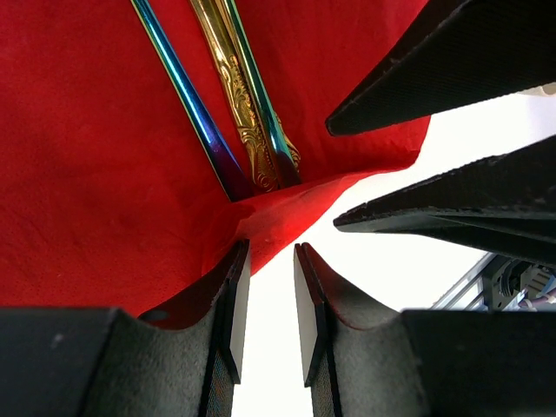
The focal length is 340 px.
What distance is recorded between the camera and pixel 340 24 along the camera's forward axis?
0.154 meters

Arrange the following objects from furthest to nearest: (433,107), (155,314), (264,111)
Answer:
(264,111) → (433,107) → (155,314)

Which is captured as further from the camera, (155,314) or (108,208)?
(108,208)

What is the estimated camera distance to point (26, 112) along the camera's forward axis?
0.107 metres

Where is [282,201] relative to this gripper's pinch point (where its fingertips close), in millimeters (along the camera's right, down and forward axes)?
(5, -22, 4)

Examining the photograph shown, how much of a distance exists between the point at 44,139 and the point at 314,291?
100 millimetres

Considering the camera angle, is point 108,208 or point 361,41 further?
point 361,41

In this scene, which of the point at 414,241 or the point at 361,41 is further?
the point at 414,241

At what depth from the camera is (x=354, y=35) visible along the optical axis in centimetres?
15.9

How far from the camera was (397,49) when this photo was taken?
0.337ft

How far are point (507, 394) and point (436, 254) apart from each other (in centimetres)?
25.7

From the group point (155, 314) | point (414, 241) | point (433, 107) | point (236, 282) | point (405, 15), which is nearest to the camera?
point (155, 314)

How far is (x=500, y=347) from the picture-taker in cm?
3.2

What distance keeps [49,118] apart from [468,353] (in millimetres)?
130

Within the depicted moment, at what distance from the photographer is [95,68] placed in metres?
0.113

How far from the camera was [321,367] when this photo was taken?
7.9cm

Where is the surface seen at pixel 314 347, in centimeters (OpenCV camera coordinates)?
(0.9, 3.5, 8.5)

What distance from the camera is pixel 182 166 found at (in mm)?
140

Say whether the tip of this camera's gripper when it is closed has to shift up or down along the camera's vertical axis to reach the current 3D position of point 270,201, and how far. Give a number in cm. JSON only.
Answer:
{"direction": "up", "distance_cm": 2.2}

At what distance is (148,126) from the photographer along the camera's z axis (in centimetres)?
12.8

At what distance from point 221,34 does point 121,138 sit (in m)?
0.054

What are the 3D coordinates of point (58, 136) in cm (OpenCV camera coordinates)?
(-7.4, -2.5, 11.4)

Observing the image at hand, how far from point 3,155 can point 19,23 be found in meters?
0.040

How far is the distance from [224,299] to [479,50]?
9.8 cm

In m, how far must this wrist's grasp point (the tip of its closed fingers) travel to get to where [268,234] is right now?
0.016

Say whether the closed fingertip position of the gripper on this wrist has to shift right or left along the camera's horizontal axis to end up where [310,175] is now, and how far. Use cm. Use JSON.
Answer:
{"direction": "right", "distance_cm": 1.9}

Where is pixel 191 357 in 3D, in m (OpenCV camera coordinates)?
(-0.013, 0.022, 0.050)
